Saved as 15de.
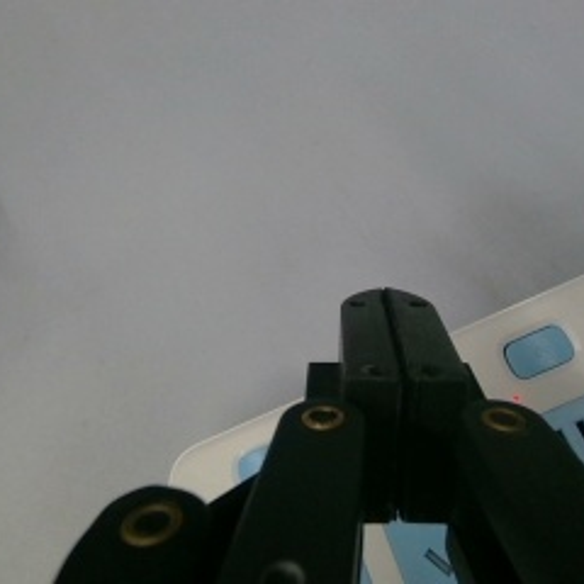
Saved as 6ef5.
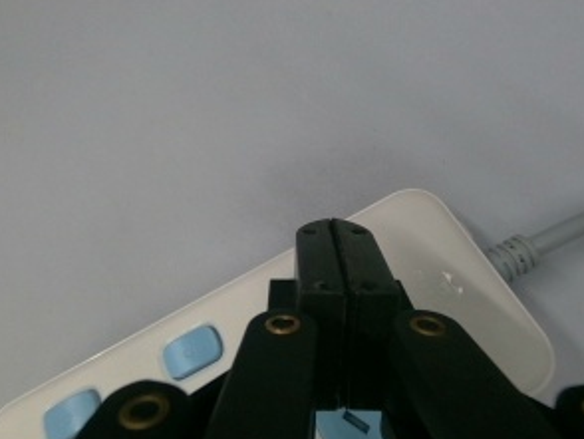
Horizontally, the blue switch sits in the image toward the left.
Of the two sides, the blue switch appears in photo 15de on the right.
